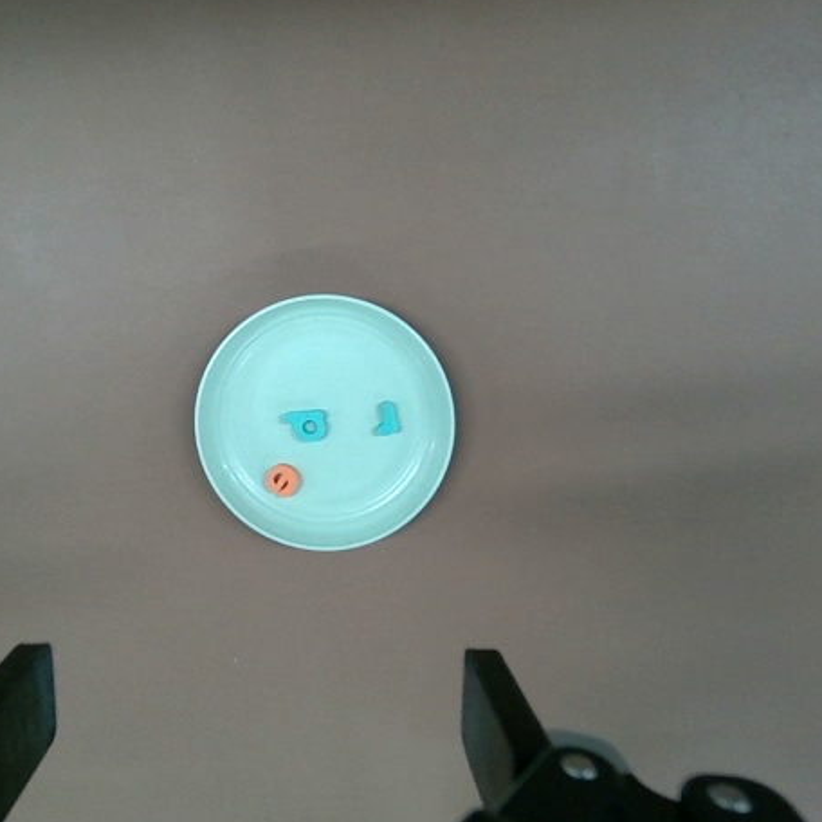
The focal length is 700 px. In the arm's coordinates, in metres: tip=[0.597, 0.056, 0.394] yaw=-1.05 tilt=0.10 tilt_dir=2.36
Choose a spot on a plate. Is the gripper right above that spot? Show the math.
Plate: pixel (325, 408)
Going straight down, the gripper lands at: (339, 415)
Gap right in the image ~ -0.011 m
Gap up in the image ~ 0.005 m
Image right, in the arm's axes = (cos(yaw), sin(yaw)) = (cos(-1.05), sin(-1.05)) = (0.498, -0.867)
Image up, in the arm's axes = (-sin(yaw), cos(yaw)) = (0.867, 0.498)
Move = gap right * image right + gap up * image up = -0.011 * (0.498, -0.867) + 0.005 * (0.867, 0.498) = (-0.001, 0.012) m
Target = tip + move = (0.597, 0.056) + (-0.001, 0.012) = (0.596, 0.068) m
Distance to move = sqrt((-0.001)**2 + 0.012**2) = 0.012 m
Lined up (within 0.02 m)? 0.012 < 0.02, so yes
